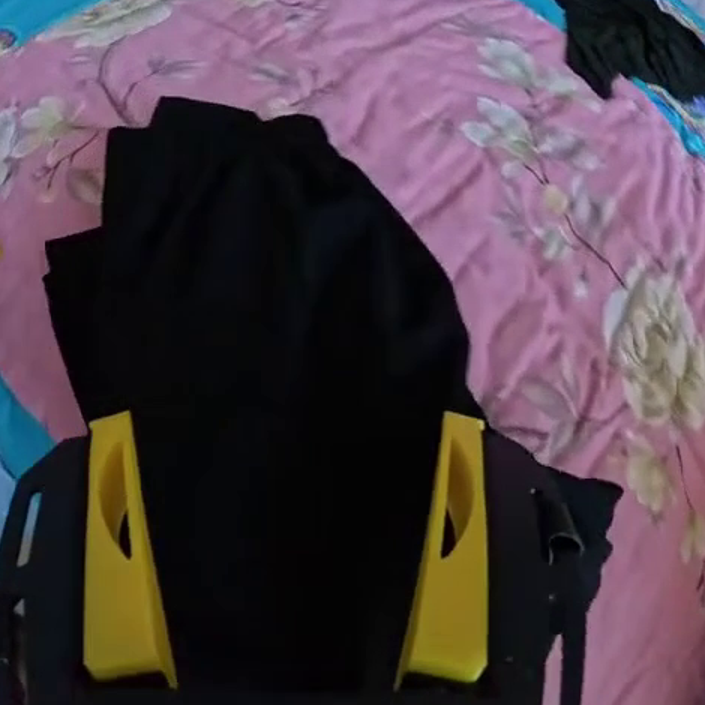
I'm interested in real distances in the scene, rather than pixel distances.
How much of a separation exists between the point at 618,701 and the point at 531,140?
21.63 inches

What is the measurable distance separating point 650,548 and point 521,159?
0.381 m

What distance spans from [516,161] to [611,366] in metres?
0.217

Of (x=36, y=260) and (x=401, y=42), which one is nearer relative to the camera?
(x=36, y=260)

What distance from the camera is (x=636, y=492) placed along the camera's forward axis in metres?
0.309

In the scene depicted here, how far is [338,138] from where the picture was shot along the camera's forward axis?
0.352 metres

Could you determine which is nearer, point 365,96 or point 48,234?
point 48,234

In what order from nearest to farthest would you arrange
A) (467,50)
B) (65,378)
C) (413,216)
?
(65,378), (413,216), (467,50)

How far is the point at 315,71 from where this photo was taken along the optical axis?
1.230 feet

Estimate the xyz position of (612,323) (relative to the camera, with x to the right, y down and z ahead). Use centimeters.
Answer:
(24.9, -3.4, 36.8)

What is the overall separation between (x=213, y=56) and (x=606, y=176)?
43.5 centimetres

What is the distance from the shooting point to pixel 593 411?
327 mm

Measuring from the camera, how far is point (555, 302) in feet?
1.177

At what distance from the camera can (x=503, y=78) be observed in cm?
43.3

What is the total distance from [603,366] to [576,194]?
0.184 metres

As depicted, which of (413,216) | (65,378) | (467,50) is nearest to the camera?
(65,378)

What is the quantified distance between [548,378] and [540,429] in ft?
0.142

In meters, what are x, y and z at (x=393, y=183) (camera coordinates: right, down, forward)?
(0.037, -0.144, 0.351)

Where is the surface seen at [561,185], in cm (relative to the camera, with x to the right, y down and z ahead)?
(21.9, -17.6, 40.1)

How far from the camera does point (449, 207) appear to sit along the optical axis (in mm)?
359

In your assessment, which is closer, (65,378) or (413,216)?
(65,378)

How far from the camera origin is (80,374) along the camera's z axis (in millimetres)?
258

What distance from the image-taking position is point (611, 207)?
15.99 inches
